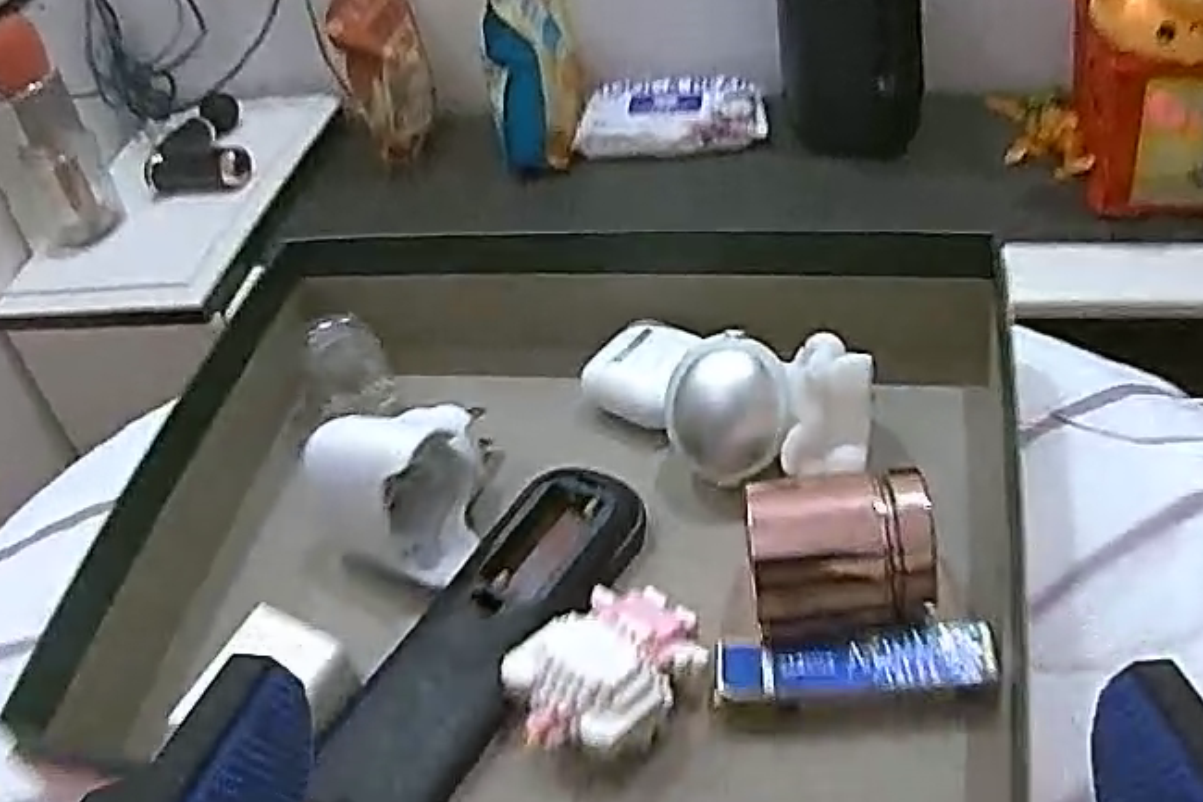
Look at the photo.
Q: If we cropped this photo down to only its right half, would the copper cylinder @ (833,545) still be in it?
A: Yes
Q: Would the silver ball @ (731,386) have a smaller row number than the copper cylinder @ (833,545) in an image array where row 0 is the top?
A: Yes
Q: To shove the copper cylinder @ (833,545) toward the middle of the image, which side of it do you press on, left or right?
A: Right
